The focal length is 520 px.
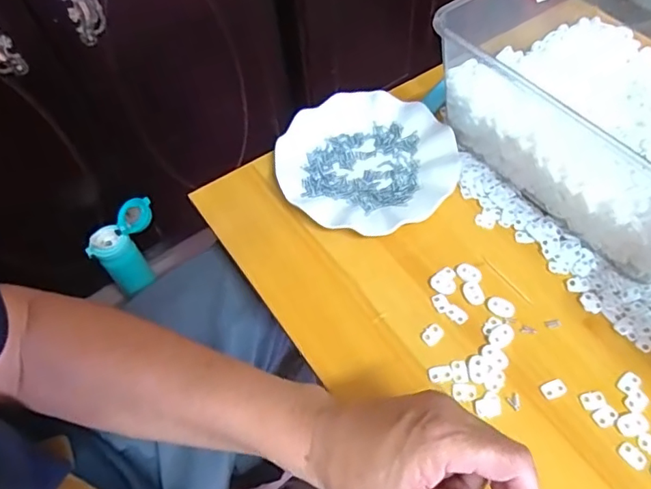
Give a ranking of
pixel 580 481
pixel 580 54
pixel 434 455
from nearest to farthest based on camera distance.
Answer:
pixel 434 455, pixel 580 481, pixel 580 54

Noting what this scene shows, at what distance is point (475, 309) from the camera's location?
45.3cm

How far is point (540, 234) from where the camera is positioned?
19.23 inches

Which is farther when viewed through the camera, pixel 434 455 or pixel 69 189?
pixel 69 189

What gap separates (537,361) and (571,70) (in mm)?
326

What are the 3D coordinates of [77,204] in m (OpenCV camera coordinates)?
(-0.442, -0.071, 0.966)

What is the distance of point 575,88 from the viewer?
0.541 metres

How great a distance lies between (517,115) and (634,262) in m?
0.189

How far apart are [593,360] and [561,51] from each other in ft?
1.124

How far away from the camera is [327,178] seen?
21.33 inches

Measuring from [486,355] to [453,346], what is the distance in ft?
0.088

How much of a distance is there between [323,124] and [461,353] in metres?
0.286

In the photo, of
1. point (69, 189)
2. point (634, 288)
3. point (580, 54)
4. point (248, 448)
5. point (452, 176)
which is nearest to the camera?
point (248, 448)

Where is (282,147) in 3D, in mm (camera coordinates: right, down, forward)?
(-44, -101, 548)

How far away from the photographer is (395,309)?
0.460 m

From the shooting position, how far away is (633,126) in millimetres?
520

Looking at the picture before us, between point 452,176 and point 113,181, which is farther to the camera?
point 113,181

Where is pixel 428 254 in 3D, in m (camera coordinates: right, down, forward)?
(0.098, 0.010, 0.491)

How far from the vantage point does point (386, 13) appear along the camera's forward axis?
874 millimetres

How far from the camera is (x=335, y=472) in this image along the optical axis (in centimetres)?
30.3

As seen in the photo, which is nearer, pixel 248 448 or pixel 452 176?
pixel 248 448

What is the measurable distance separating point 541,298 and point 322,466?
0.257m

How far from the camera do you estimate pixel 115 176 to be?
958mm
